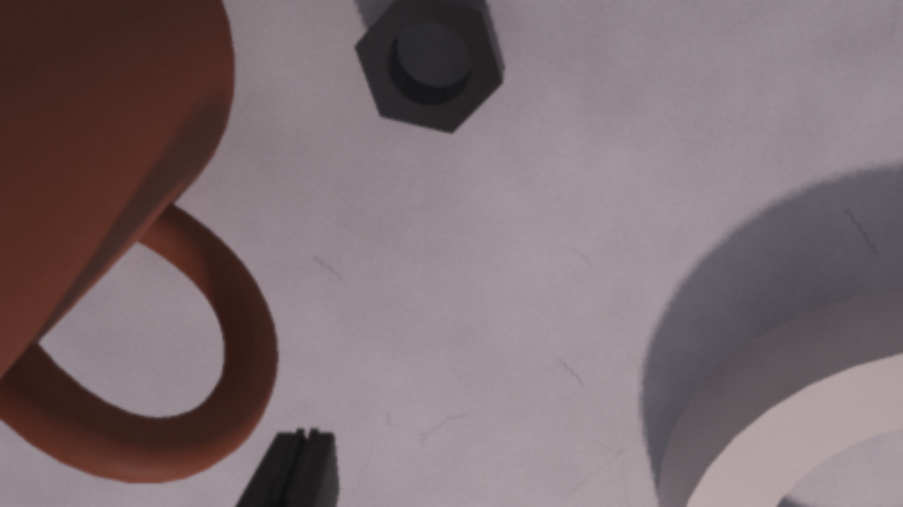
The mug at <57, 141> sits 5.5 cm from the gripper's fingertips.
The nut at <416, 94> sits 7.6 cm from the gripper's fingertips.
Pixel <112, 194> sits 4.9 cm from the gripper's fingertips.
